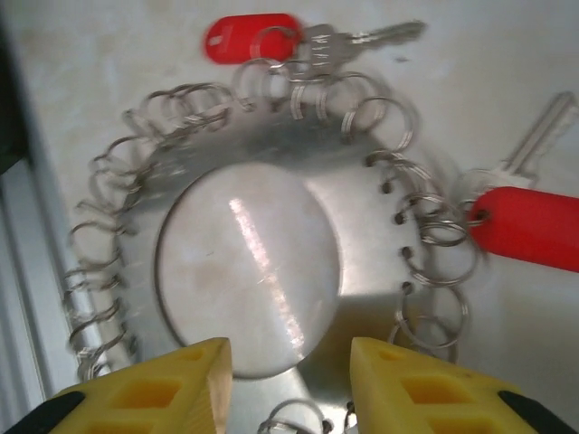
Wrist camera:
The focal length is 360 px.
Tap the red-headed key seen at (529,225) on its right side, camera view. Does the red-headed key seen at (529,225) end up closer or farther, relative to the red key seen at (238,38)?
closer

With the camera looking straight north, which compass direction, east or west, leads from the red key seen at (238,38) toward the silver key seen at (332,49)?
east

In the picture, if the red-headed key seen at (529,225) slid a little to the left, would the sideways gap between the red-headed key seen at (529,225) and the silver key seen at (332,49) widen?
no

